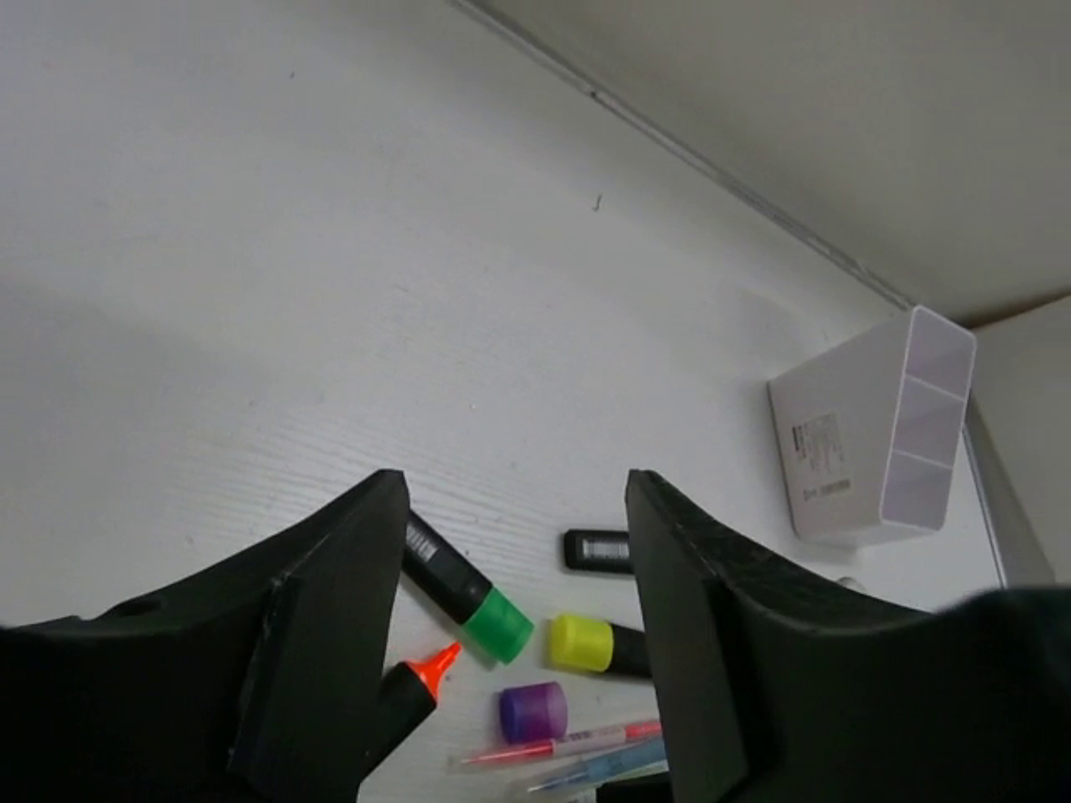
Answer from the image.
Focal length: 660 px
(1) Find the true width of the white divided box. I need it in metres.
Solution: 0.142 meters.
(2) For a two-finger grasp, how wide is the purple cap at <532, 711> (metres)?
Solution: 0.033 meters.
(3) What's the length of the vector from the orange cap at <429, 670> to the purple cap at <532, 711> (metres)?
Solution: 0.060 meters.
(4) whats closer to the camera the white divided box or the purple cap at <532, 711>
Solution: The purple cap.
